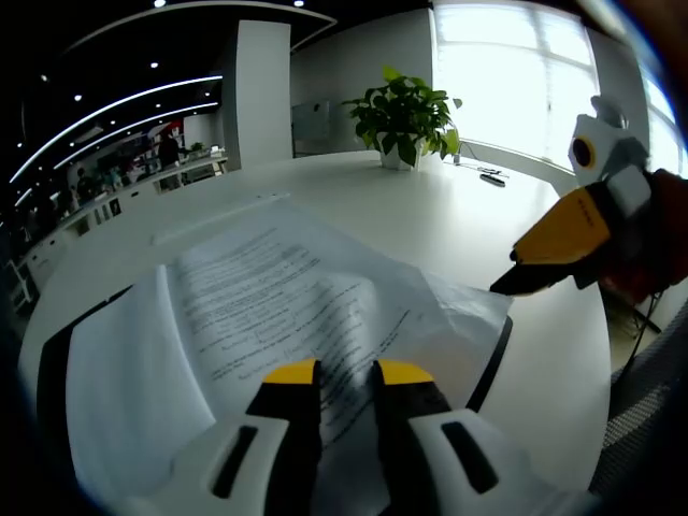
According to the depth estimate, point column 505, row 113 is 1.4 metres from the camera.
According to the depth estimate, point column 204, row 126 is 4.9 metres from the camera.
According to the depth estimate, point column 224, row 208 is 0.4 metres from the camera.
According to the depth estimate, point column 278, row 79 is 2.1 metres from the camera.
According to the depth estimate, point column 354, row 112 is 0.7 metres from the camera.
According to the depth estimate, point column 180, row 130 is 4.4 metres from the camera.
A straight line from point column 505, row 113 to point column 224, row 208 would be 2.4 metres long.
